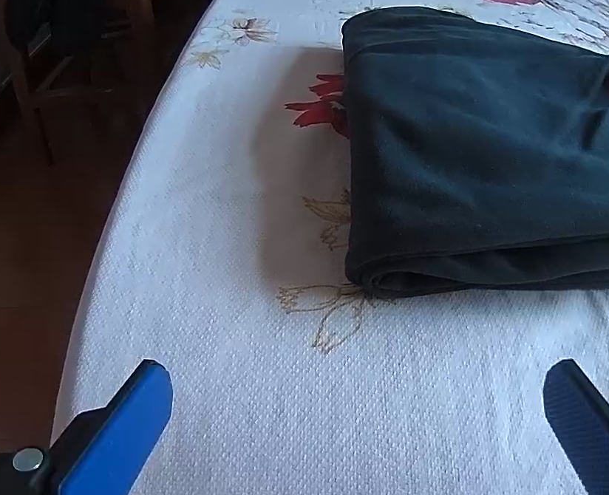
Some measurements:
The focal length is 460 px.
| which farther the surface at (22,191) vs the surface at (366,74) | the surface at (22,191) |
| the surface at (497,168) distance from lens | 0.19 metres |
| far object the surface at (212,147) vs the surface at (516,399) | the surface at (212,147) |
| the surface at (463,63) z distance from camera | 0.26 metres |
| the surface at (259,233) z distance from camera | 0.22 metres |
